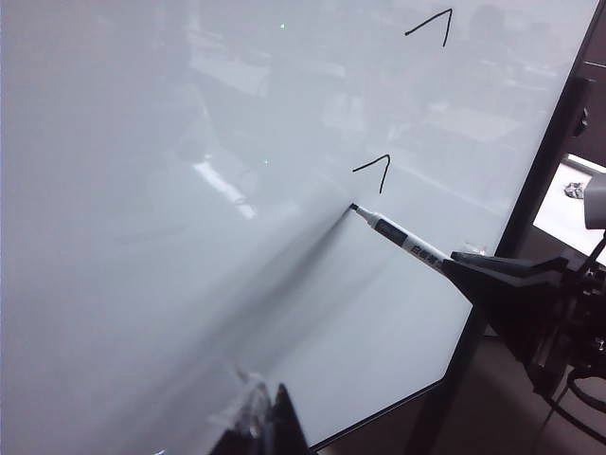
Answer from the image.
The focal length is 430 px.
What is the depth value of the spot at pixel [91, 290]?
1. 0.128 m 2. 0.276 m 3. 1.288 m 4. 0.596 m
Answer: 2. 0.276 m
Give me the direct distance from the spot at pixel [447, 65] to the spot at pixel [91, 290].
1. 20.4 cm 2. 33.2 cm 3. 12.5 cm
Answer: 2. 33.2 cm
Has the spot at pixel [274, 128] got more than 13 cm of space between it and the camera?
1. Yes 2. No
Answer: 1. Yes
